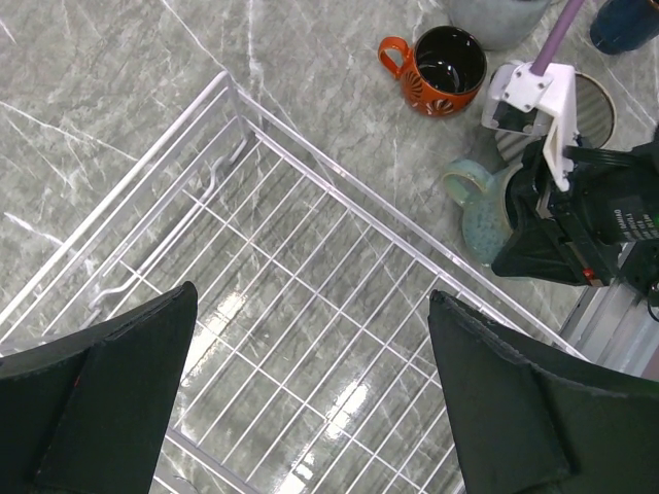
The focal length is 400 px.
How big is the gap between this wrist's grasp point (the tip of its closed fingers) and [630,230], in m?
0.21

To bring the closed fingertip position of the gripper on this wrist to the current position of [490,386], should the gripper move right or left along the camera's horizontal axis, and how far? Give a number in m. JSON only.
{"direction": "right", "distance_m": 0.044}

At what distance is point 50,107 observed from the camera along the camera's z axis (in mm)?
408

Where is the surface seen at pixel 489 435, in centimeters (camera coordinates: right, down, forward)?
(3.8, 4.4, 9.4)

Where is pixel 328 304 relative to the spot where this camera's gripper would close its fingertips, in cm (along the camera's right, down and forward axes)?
(0.7, 3.8, 26.4)

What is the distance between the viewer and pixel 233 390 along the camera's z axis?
0.40 m

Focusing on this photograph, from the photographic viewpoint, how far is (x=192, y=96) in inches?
16.61

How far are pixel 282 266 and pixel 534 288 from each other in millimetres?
272

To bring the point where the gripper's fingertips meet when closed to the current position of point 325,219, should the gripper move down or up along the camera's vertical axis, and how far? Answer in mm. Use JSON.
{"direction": "up", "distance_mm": 49}

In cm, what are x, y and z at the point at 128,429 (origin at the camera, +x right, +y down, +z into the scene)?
(-5.0, 4.5, 9.9)

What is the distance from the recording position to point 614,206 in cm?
24.3

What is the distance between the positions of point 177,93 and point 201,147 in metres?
0.06

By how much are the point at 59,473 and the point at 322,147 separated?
1.266ft

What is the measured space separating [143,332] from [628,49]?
580mm

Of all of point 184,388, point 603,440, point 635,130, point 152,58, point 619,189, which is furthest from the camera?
point 635,130

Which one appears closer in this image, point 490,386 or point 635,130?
point 490,386

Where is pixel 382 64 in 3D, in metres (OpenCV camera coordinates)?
(0.060, -0.204, 0.442)

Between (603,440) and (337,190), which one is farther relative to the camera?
(337,190)

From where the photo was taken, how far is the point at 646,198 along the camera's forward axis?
23.0 centimetres

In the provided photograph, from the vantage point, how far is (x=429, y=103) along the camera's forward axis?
40.1 centimetres

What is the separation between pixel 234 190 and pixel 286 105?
0.11 metres

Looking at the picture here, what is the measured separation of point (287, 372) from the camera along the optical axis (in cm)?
40.4

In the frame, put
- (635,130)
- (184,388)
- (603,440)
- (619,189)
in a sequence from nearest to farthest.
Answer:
(603,440)
(619,189)
(184,388)
(635,130)

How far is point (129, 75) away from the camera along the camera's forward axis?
418 mm

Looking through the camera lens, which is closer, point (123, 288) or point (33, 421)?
point (33, 421)

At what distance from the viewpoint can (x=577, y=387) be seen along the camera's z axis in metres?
0.06

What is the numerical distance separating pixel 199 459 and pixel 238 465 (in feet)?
0.13
